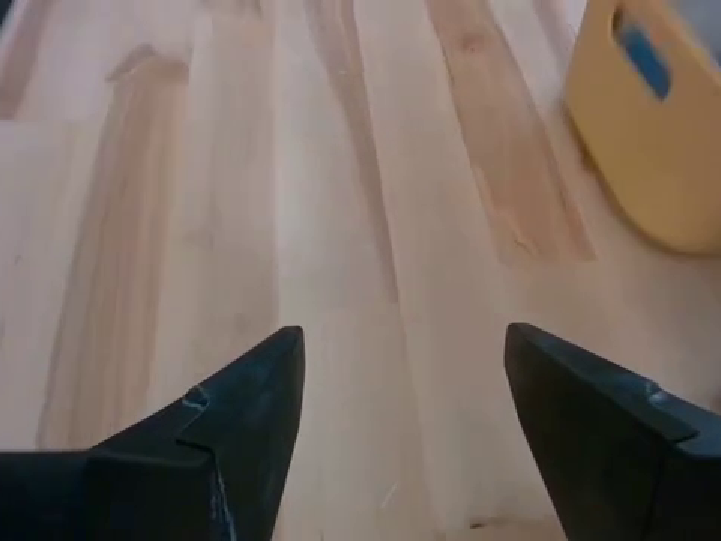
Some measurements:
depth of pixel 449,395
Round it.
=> Around 17 cm
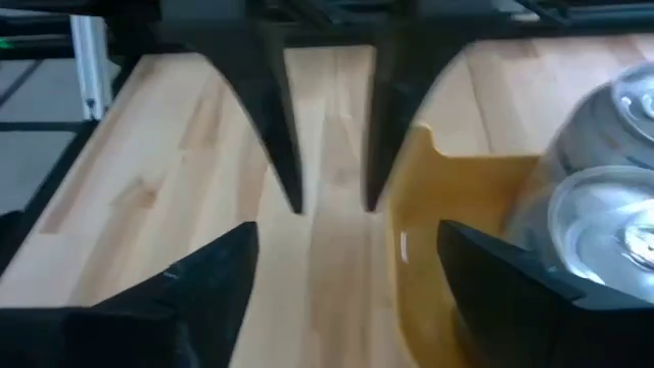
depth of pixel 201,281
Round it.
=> Around 7 cm
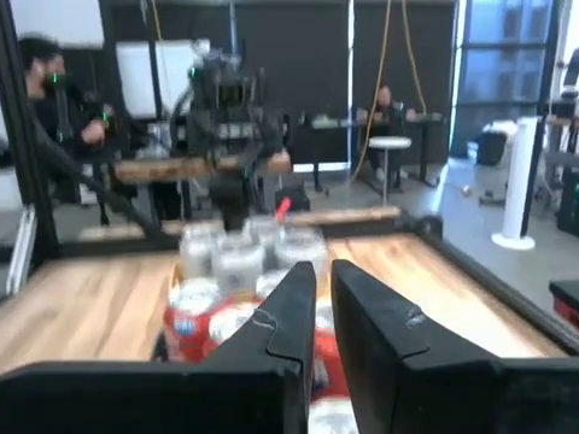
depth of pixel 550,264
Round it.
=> Around 270 cm
